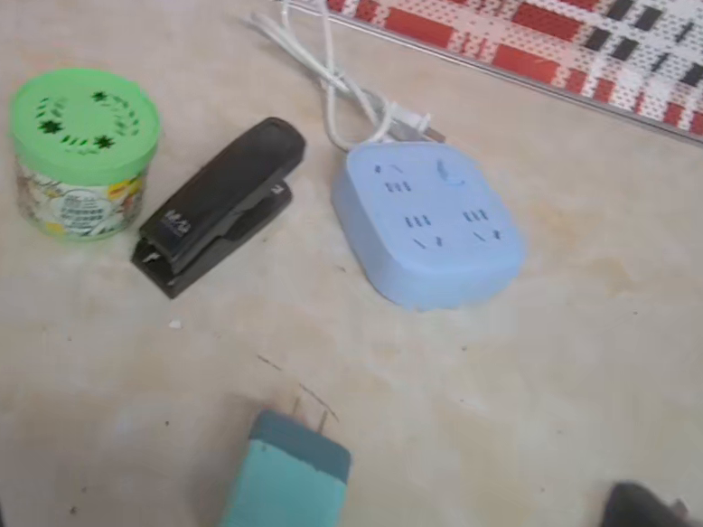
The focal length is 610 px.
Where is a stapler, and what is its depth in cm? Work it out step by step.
Location: (235, 195)
Edges: (144, 272), (302, 138)
Apparent size = √((302 − 144)² + (272 − 138)²) = 207 px
Real size ≈ 10.4 cm
Distance from the camera = focal length × real size / apparent size = 610 × 10.4 / 207 = 30.6 cm
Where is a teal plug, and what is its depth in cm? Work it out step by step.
Location: (289, 489)
Edges: (235, 482), (338, 517)
Apparent size = √((338 − 235)² + (517 − 482)²) = 109 px
Real size ≈ 4.0 cm
Distance from the camera = focal length × real size / apparent size = 610 × 4.0 / 109 = 22.4 cm
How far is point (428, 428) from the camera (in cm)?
29.1
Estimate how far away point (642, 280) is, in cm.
41.5
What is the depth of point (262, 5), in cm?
51.2
